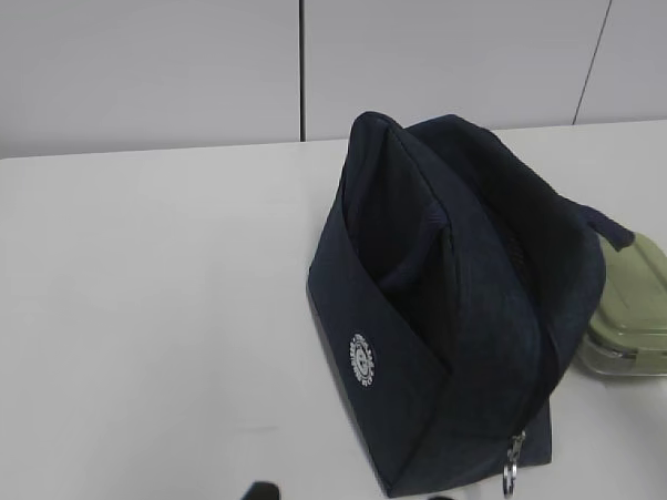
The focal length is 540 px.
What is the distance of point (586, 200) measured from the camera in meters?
0.59

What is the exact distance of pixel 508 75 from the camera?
2.173 feet

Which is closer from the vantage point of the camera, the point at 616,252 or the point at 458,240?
the point at 458,240

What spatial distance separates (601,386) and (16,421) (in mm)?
427

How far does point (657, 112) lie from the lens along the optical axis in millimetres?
734

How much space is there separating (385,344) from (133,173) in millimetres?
356

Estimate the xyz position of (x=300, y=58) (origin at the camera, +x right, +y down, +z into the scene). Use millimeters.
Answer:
(-36, -211, 595)

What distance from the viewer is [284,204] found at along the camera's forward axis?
545mm

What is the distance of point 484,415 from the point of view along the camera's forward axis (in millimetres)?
300

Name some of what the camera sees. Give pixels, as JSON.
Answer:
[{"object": "unzipped lunch bag", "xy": [452, 304]}]

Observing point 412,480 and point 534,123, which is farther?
point 534,123

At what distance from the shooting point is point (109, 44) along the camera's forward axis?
1.803 ft

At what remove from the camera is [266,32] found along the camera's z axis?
56.5 centimetres

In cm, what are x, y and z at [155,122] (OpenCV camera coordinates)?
(-20.1, -14.5, 61.4)

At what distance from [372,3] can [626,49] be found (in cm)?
32.7

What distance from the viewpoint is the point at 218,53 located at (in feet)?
1.88

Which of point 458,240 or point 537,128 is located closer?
point 458,240

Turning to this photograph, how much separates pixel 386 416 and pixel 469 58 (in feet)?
1.51
